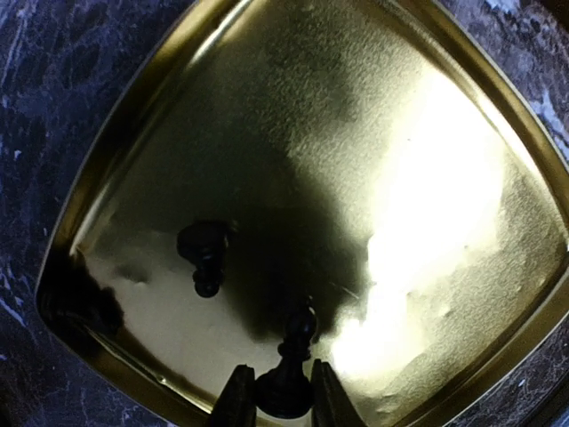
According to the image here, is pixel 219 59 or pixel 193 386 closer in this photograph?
pixel 219 59

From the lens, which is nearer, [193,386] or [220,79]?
[220,79]

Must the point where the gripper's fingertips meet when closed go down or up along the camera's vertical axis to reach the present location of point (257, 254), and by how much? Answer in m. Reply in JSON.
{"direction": "up", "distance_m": 0.041}

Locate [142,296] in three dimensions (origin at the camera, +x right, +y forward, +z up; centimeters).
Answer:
(-5.0, 10.4, -3.1)

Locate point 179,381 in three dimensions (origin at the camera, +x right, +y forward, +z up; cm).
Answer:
(-4.2, 11.5, -7.2)

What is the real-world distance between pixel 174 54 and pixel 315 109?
4.6 centimetres

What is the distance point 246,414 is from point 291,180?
0.07 m

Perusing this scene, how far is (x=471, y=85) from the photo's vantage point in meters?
0.08

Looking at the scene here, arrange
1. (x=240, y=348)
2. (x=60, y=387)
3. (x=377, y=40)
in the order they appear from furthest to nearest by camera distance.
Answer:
1. (x=60, y=387)
2. (x=240, y=348)
3. (x=377, y=40)

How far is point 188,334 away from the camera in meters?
0.11

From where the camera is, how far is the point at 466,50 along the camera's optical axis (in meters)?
0.07

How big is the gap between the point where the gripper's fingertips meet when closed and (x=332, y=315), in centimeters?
2.7

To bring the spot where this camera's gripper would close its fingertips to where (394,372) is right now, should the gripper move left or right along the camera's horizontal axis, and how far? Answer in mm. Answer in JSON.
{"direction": "right", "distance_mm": 46}

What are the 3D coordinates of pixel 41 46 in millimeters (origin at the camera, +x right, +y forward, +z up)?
(-93, 82, 66)

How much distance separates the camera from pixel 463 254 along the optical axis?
93mm

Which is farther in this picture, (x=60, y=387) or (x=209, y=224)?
(x=60, y=387)

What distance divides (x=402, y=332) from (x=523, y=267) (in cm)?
5.7

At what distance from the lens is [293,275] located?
0.323ft

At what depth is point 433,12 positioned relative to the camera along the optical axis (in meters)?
0.07

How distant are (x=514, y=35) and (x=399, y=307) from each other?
11.0 centimetres

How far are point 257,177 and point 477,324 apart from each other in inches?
4.12

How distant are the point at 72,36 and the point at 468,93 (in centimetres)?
13.9

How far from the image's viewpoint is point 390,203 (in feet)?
0.30

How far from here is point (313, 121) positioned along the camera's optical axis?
0.09 meters

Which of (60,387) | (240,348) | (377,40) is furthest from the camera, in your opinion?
(60,387)

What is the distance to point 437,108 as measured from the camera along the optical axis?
8.2 cm

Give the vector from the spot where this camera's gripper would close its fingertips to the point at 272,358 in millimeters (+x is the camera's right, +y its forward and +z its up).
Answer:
(-4, 15, -1)
